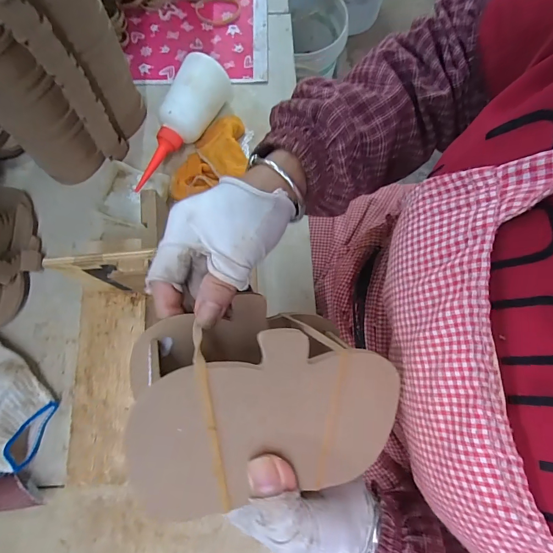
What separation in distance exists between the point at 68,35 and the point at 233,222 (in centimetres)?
26.3

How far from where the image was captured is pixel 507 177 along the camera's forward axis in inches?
6.09

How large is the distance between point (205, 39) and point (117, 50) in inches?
6.54

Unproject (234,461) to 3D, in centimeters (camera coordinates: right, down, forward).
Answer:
(-2.2, 9.5, 17.2)

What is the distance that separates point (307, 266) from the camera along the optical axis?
0.396 m

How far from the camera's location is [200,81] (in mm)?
389

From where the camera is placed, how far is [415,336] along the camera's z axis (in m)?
0.185

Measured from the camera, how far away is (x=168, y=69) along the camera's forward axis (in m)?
0.455

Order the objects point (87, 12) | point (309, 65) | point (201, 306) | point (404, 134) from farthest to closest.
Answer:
point (309, 65)
point (87, 12)
point (404, 134)
point (201, 306)

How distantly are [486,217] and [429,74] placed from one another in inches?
6.06

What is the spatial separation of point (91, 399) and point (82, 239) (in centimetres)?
18.5

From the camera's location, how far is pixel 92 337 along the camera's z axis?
1.191ft

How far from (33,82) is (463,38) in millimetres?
355

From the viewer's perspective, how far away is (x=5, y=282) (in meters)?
0.358

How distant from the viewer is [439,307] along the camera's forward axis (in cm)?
17.0

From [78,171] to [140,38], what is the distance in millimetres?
222

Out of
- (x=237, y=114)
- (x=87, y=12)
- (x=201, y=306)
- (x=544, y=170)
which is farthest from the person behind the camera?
(x=237, y=114)

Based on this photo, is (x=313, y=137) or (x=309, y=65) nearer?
(x=313, y=137)

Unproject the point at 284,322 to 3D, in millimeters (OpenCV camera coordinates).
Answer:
(6, 32, 236)

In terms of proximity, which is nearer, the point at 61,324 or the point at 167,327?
the point at 167,327

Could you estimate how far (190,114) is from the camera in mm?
394

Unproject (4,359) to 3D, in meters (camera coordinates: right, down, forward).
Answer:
(-0.284, 0.086, 0.349)

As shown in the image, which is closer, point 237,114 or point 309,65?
point 237,114
